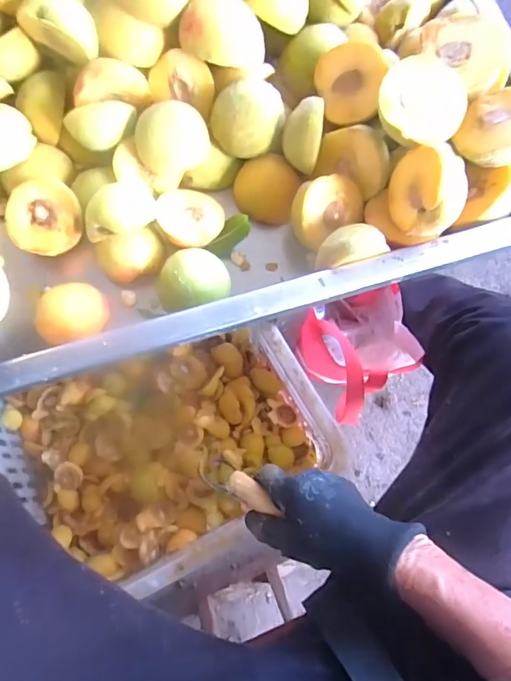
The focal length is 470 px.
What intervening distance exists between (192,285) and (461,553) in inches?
12.00

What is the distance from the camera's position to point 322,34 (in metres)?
0.399

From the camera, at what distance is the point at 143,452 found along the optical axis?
0.558 m

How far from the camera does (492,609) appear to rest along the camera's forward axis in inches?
12.49

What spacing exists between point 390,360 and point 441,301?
135 mm

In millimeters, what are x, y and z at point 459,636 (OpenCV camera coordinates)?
(136, 197, 312)

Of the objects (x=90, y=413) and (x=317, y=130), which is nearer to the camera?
(x=317, y=130)

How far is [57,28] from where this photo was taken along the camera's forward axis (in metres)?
0.354

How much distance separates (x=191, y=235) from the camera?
15.13 inches

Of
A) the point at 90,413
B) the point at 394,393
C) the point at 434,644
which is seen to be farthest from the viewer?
the point at 394,393

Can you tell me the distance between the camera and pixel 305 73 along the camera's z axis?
399 mm

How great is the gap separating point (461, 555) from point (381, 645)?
9.5cm

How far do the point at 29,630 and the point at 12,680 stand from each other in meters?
0.030

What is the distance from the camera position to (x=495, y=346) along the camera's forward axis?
42.3 centimetres

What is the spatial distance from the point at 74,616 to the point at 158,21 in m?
0.479

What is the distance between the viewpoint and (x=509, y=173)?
0.376 m

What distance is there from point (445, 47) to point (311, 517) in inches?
15.67

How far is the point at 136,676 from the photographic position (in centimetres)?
33.7

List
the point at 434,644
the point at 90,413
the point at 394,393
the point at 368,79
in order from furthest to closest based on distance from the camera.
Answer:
1. the point at 394,393
2. the point at 90,413
3. the point at 368,79
4. the point at 434,644

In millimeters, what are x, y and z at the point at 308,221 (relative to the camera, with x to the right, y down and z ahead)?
(43, -97, 379)

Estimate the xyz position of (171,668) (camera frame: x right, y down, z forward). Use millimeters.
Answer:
(-61, 241, 344)

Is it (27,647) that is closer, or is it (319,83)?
(27,647)

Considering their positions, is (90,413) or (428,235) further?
(90,413)
